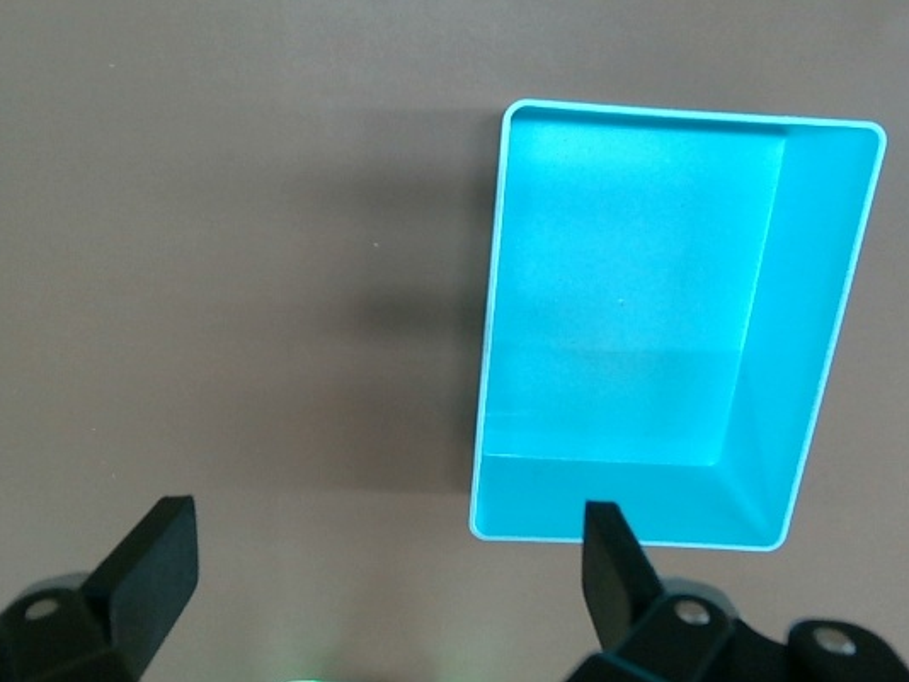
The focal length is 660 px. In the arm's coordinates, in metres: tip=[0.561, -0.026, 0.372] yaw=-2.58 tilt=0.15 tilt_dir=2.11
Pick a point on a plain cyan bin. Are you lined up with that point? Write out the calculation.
Plain cyan bin: pixel (676, 249)
Where the gripper would land: (422, 231)
Offset right in the image ≈ 0.204 m
Offset up in the image ≈ -0.017 m
Image right, in the arm's axes = (cos(yaw), sin(yaw)) = (cos(-2.58), sin(-2.58)) = (-0.846, -0.533)
Image up, in the arm's axes = (-sin(yaw), cos(yaw)) = (0.533, -0.846)
Move = offset right × image right + offset up × image up = 0.204 × (-0.846, -0.533) + (-0.017) × (0.533, -0.846) = (-0.182, -0.094) m
Target = tip + move = (0.561, -0.026) + (-0.182, -0.094) = (0.379, -0.120) m
Length of the move = √((-0.182)² + (-0.094)²) = 0.205 m
Lined up (within 0.02 m)? 0.205 ≥ 0.02, so no
